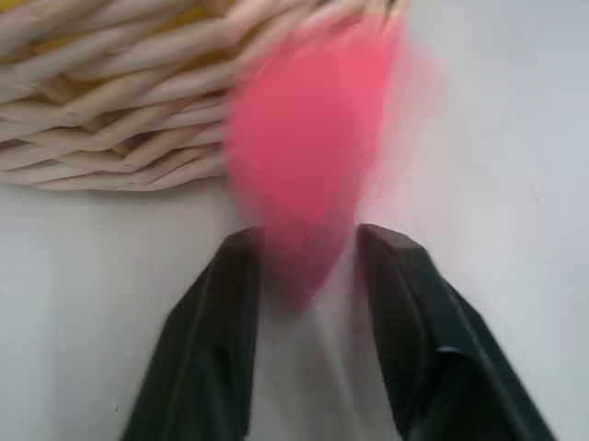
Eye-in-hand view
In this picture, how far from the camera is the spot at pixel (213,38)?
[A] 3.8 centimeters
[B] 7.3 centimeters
B
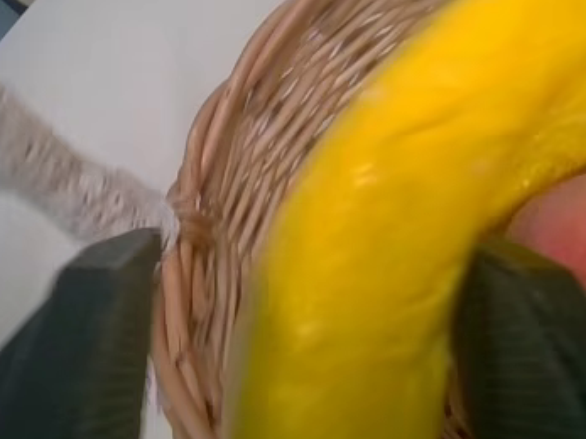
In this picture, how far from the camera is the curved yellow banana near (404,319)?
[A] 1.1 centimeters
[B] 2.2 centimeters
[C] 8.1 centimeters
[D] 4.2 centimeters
C
